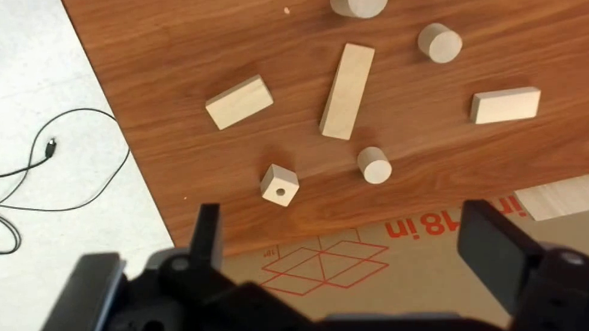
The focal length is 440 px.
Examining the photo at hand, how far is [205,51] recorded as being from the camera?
0.41 m

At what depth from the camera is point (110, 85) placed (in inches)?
16.47

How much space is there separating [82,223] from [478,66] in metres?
1.31

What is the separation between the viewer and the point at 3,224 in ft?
4.44

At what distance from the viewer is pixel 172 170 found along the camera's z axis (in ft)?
1.54

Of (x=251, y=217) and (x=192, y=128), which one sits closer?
(x=192, y=128)

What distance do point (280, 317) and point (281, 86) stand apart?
367 mm

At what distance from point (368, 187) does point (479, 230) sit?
13.85 inches

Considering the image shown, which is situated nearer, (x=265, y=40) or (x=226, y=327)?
(x=226, y=327)

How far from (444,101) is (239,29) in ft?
0.72

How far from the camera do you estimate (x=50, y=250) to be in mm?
1422

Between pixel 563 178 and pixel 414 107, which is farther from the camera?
pixel 563 178

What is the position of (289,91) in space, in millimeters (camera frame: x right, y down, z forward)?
(-5, -74, 441)

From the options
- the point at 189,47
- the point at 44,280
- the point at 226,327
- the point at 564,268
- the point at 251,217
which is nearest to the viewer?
the point at 226,327

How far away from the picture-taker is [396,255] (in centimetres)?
49.2

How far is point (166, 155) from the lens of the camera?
460 millimetres

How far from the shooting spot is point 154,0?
386 mm

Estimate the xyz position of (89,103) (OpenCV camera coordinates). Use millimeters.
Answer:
(-570, -172, 1196)

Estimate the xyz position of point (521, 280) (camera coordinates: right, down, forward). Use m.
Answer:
(0.065, 0.033, 0.130)

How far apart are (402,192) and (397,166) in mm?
35

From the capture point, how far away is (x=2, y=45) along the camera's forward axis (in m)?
1.11

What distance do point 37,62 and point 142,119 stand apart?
0.90m

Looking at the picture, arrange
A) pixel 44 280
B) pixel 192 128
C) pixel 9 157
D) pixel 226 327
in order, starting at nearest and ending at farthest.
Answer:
pixel 226 327, pixel 192 128, pixel 9 157, pixel 44 280
